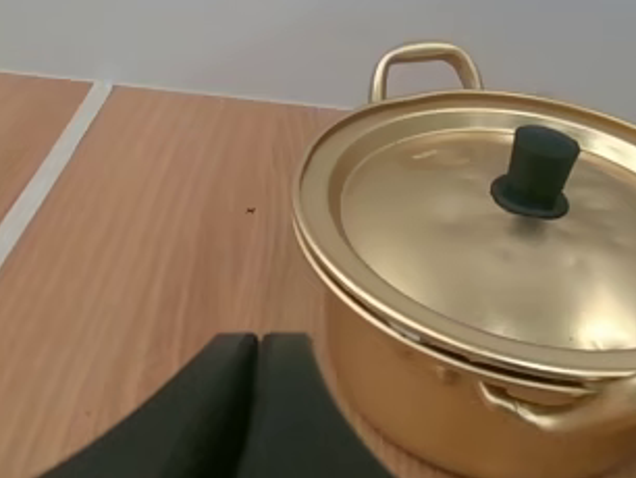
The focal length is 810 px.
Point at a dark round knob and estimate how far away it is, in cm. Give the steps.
Pixel: (541, 163)
Opposite edges: (526, 214), (543, 126)
Size in the image = √((543 − 526)² + (214 − 126)²) = 90 px
Actual size ≈ 3.0 cm
Distance from the camera = focal length × actual size / size in the image = 810 × 3.0 / 90 = 27.0 cm
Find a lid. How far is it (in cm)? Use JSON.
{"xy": [533, 235], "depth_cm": 26.8}
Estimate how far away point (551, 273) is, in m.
0.26
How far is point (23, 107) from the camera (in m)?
0.46
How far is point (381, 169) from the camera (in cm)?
30.6
